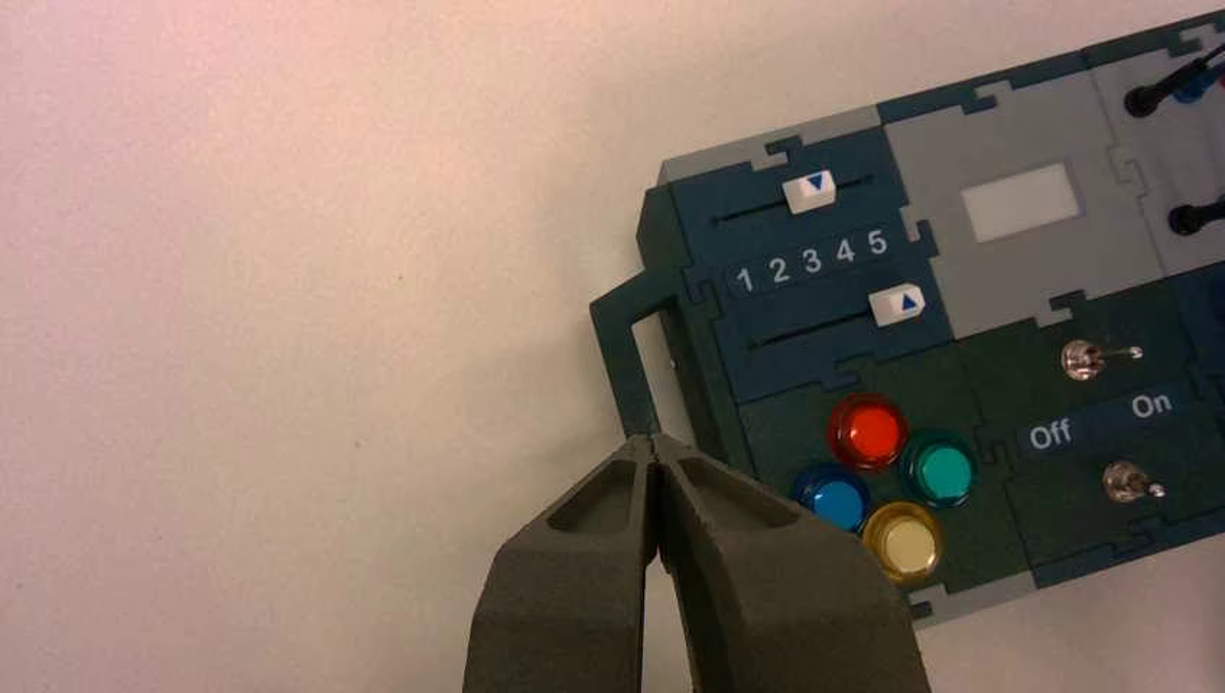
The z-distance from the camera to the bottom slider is twenty-five centimetres.
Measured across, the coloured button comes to three centimetres.
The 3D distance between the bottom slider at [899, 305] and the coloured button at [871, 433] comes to five centimetres.
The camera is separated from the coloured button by twenty-five centimetres.
